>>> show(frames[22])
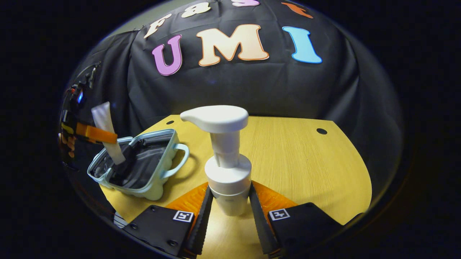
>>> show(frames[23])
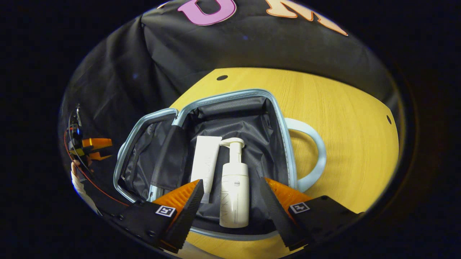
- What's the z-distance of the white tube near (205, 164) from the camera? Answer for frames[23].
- The white tube near (205, 164) sits about 0.213 m away.
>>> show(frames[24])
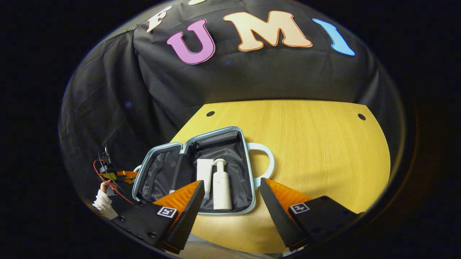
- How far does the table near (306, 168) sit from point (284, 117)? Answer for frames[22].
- Around 0.423 m, point to point.
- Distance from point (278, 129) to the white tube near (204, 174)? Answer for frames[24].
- Close to 0.336 m.
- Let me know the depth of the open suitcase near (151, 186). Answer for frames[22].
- Somewhere near 0.198 m.
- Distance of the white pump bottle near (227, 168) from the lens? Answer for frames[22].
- Around 0.096 m.
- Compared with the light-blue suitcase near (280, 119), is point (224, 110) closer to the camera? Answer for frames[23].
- No
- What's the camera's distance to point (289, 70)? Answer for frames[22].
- 0.452 m, roughly.
